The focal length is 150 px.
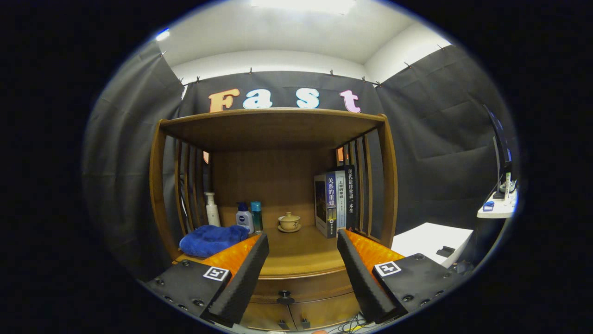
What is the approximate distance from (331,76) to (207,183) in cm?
136.6

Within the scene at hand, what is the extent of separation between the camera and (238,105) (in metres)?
0.910

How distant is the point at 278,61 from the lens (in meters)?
1.113

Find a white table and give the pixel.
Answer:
(431, 241)

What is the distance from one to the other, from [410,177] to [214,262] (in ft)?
4.326

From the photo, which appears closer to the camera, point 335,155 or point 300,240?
point 300,240

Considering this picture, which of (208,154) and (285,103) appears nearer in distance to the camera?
(208,154)

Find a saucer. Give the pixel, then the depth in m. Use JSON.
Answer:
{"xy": [290, 230], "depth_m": 0.527}

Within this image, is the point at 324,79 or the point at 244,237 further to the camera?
the point at 324,79

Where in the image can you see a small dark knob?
(285, 294)

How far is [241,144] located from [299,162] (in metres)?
0.254

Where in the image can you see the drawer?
(305,288)

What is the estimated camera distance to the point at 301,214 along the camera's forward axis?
623 millimetres

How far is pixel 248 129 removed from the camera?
36.8 cm

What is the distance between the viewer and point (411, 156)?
993 millimetres

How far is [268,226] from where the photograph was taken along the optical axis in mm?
594

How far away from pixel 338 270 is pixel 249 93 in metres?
1.239

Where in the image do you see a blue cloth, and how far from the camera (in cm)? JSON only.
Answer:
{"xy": [211, 239], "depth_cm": 30.9}

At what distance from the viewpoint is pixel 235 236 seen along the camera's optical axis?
1.149 feet

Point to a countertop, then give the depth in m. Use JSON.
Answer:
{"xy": [301, 257], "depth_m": 0.339}

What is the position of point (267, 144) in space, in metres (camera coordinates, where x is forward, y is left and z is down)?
(0.524, 0.123, -0.118)

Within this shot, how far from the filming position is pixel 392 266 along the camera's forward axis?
0.190 feet

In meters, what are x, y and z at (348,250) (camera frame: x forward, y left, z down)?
(0.101, -0.037, 0.069)
